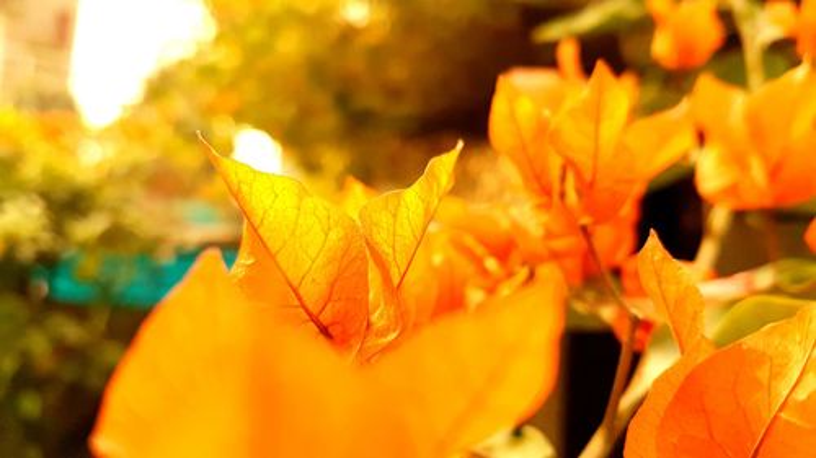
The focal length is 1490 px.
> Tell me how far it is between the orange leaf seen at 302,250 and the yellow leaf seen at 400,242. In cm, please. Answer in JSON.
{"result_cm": 1.5}
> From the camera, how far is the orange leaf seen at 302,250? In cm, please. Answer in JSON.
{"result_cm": 21.0}
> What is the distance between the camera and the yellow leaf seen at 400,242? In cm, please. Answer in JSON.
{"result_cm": 21.6}
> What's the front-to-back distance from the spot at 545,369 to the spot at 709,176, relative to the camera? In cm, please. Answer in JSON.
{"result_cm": 12.5}
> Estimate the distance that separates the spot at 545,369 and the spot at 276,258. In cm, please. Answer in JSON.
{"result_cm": 5.1}
